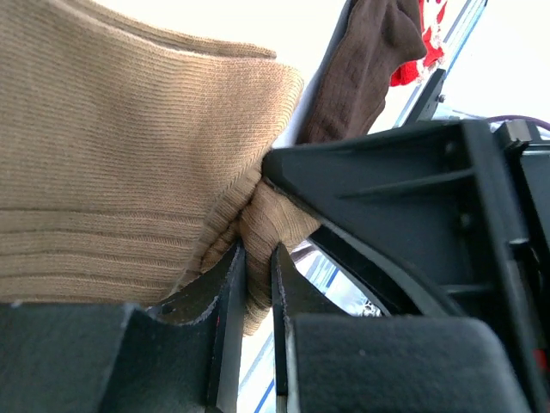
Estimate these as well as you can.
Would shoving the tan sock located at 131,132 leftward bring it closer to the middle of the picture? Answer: no
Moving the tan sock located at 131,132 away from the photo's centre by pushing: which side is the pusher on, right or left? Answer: right
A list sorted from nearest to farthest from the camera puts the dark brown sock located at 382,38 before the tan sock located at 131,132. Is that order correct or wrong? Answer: wrong
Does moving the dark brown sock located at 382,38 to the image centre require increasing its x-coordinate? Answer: no
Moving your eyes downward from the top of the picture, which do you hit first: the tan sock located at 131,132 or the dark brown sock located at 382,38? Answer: the dark brown sock
